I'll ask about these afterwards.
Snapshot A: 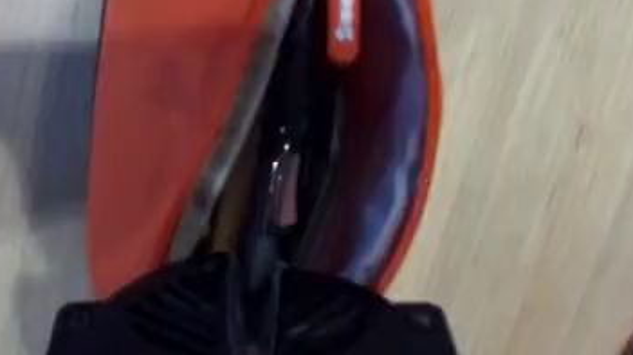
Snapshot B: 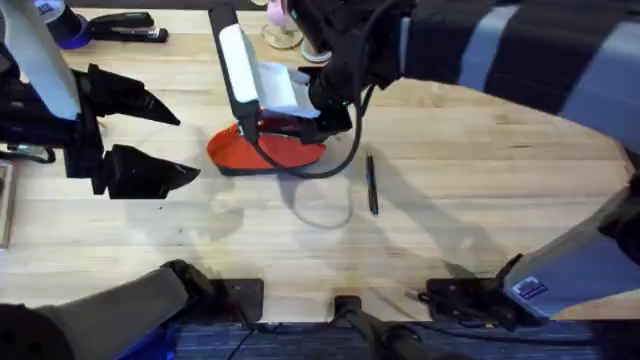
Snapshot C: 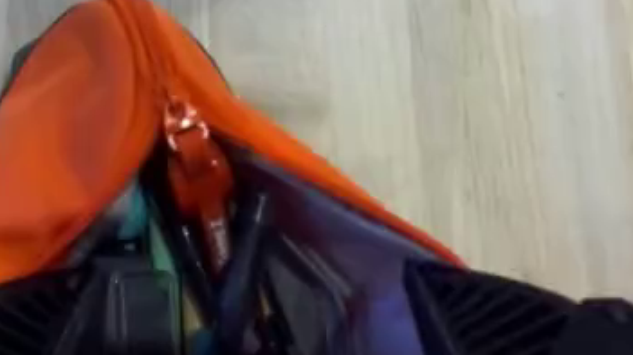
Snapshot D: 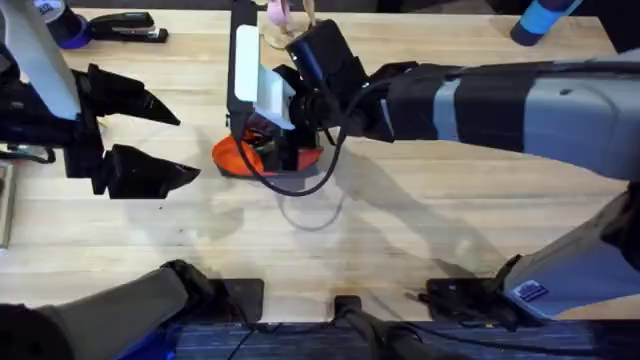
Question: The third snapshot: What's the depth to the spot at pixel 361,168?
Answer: 302 millimeters

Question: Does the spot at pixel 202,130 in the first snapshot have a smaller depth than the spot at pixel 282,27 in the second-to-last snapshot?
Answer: yes

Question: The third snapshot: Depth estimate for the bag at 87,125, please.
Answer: 206 millimeters

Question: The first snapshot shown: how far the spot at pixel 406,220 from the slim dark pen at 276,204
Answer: 42 millimeters

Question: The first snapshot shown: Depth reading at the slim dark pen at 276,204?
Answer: 187 millimeters

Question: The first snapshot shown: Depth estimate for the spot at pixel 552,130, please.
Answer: 327 millimeters

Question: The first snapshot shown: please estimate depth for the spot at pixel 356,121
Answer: 203 millimeters

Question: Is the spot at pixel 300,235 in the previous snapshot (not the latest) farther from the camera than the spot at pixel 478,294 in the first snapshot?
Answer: no

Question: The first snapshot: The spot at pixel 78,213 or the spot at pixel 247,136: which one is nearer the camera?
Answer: the spot at pixel 247,136

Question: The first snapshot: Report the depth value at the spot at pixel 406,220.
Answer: 203 millimeters

